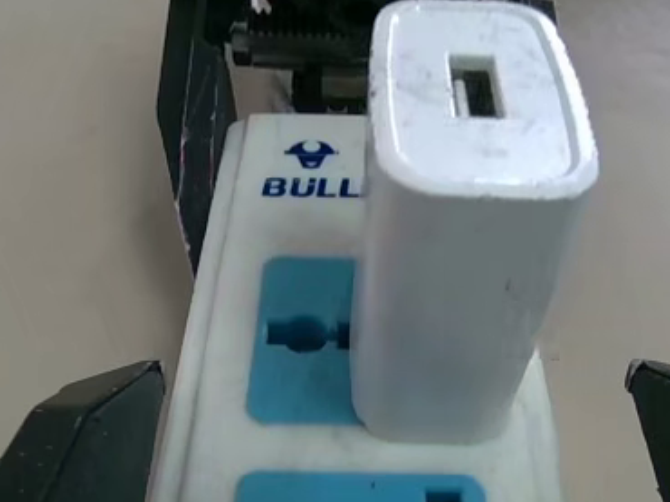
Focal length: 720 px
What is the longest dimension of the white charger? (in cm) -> 6.0
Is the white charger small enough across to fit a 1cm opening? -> No.
